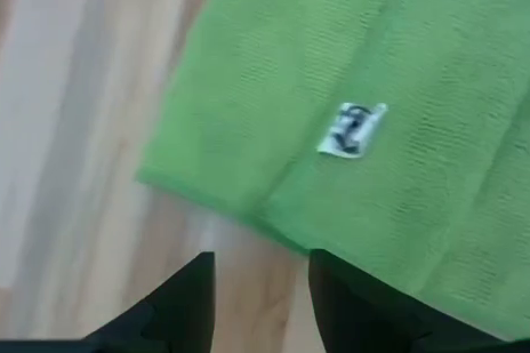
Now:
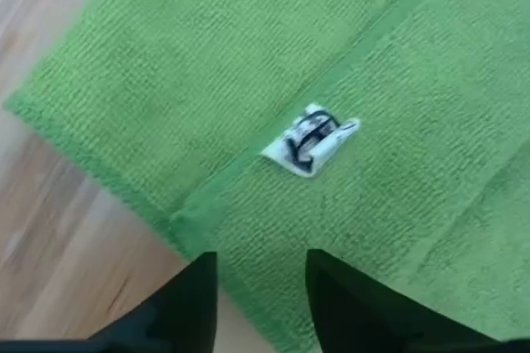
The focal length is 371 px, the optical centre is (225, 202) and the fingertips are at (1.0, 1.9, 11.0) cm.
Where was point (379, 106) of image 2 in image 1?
[399, 87]
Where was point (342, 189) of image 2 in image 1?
[389, 158]
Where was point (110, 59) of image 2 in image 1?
[190, 125]
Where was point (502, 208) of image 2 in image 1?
out of view
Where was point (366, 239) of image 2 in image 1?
[422, 189]
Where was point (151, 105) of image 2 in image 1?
[227, 146]
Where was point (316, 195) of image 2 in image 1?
[370, 169]
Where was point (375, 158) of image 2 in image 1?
[408, 126]
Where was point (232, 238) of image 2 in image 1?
[313, 218]
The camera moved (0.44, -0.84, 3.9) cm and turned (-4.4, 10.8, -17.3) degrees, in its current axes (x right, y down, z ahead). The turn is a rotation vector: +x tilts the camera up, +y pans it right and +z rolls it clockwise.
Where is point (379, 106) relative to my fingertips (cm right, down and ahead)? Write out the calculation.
In image 1: (399, 87)
Lens distortion: small
With the camera's turn undone = (399, 87) rotated by (4.4, -10.8, 17.3) degrees = (352, 110)
Parallax in x = 352 - 379 = -27 px
Pixels from centre = 352 - 225 = 127 px
Depth = (focal length * move right - pixels from centre * move ahead) / parallax = (371 * 0.44 - 127 * 3.9) / (-27) = (163.24 - 495.3) / (-27) = -332.06 / (-27) = 12.3 cm
Right of the camera = (x - centre x) * depth / focal length = (379 - 225) * 12.3 / 371 = 5.1 cm
Down from the camera = (y - centre y) * depth / focal length = (106 - 202) * 12.3 / 371 = -3.2 cm
Offset = (right, down, depth) - fingertips = (5.1, -3.2, 12.3) - (1.0, 1.9, 11.0) = (4.1, -5.1, 1.3) cm
Between the fingers? no
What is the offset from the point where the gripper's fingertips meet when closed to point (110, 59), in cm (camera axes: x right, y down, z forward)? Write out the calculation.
In image 1: (190, 125)
Lens distortion: small
With the camera's turn undone = (190, 125) rotated by (4.4, -10.8, 17.3) degrees = (148, 74)
Parallax in x = 148 - 110 = 38 px
Pixels from centre = 148 - 225 = -77 px
Depth = (focal length * move right - pixels from centre * move ahead) / parallax = (371 * 0.44 - (-77) * 3.9) / 38 = (163.24 - (-300.3)) / 38 = 463.54 / 38 = 12.2 cm
Right of the camera = (x - centre x) * depth / focal length = (110 - 225) * 12.2 / 371 = -3.8 cm
Down from the camera = (y - centre y) * depth / focal length = (59 - 202) * 12.2 / 371 = -4.7 cm
Offset = (right, down, depth) - fingertips = (-3.8, -4.7, 12.2) - (1.0, 1.9, 11.0) = (-4.8, -6.6, 1.2) cm
Between the fingers? no
